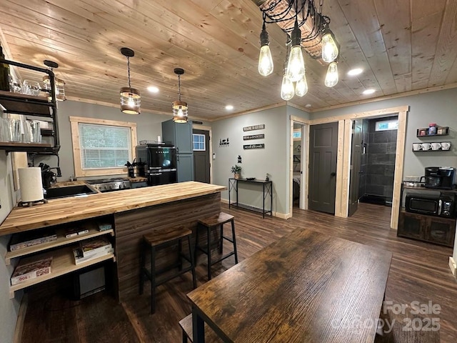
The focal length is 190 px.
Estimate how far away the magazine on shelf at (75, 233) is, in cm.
159.1
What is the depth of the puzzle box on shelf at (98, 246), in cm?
170.3
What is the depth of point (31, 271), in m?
1.408
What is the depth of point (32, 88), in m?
1.374
